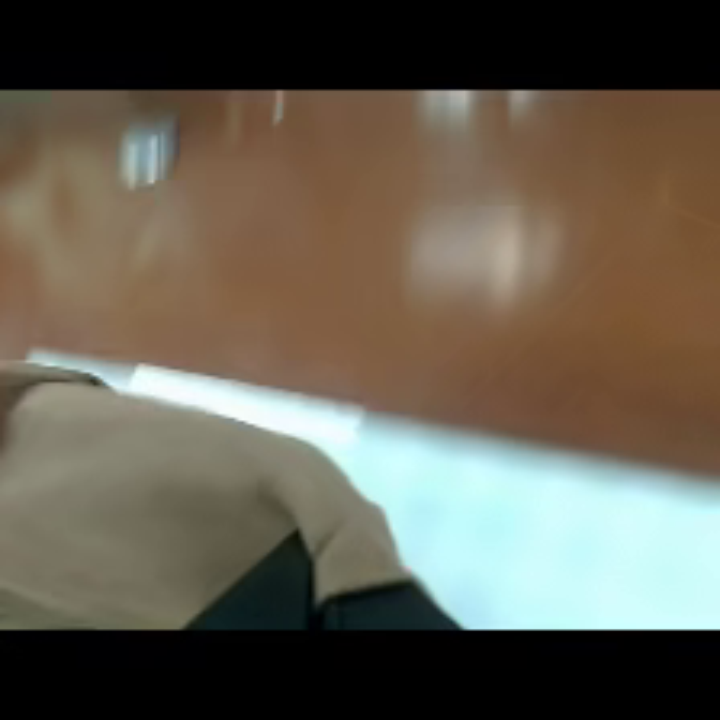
what depth is point <679, 531> at
Tell me briefly.
=> The camera is 65.0 cm from point <679, 531>.
Estimate depth: point <168, 194>. Tell me briefly.
=> It's about 94.3 cm away.
Is point <435, 319> less than 34 cm away from where the picture was taken?
=> No.
Point <679, 531> to point <332, 445>, how far? Tell me briefly.
=> approx 34.7 cm
Which one is more in the foreground, point <631, 570> or point <332, 445>? Tell me briefly.
=> Point <631, 570>, by the look of it.
